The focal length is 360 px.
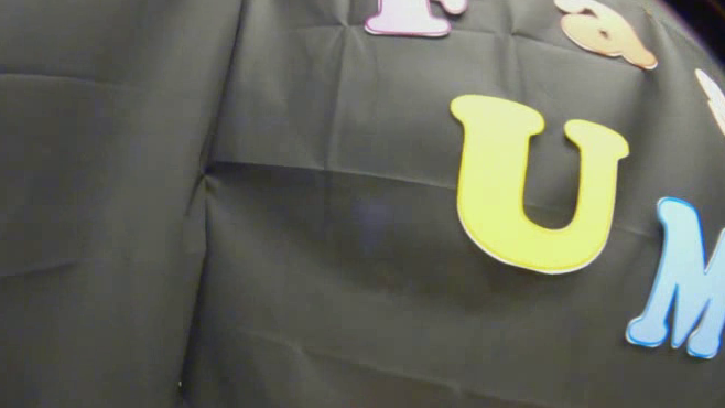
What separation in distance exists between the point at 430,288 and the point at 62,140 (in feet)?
2.458

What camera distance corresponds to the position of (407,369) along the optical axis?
640 mm

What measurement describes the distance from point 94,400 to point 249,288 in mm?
464

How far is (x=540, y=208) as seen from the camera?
0.611 metres

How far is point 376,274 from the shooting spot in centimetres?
68.0

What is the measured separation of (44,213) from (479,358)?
0.871m

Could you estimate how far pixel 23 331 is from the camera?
1.170ft

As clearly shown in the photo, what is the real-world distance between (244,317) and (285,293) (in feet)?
0.413

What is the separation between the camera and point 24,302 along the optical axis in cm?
36.9

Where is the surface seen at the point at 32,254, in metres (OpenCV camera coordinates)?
(-0.550, 0.067, 0.394)

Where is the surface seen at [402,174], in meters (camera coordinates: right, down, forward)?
(0.079, -0.065, 0.680)

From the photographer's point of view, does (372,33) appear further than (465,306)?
Yes

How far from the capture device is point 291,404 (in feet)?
2.225

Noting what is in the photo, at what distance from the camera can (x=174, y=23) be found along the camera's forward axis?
24.89 inches

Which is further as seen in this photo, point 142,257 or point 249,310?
point 249,310

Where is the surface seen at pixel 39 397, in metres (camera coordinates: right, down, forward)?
(-0.598, 0.402, 0.350)

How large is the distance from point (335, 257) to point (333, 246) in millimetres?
26

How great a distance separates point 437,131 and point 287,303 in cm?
50.6

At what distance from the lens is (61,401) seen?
390mm

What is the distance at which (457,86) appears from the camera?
66.4 cm
